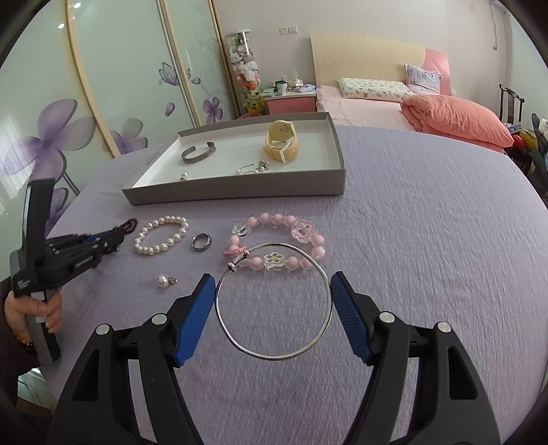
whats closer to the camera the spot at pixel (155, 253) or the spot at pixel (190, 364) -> The spot at pixel (190, 364).
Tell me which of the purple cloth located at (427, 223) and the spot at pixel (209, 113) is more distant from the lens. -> The spot at pixel (209, 113).
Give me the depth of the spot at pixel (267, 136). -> Approx. 31.9cm.
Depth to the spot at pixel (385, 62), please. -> Approx. 138.2cm.
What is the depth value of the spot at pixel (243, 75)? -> Approx. 167.0cm.
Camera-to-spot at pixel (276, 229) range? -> Approx. 21.4cm.
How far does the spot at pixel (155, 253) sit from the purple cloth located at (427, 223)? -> Approx. 30.8cm.
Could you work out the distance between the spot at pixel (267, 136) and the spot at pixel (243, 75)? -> Approx. 188.4cm.
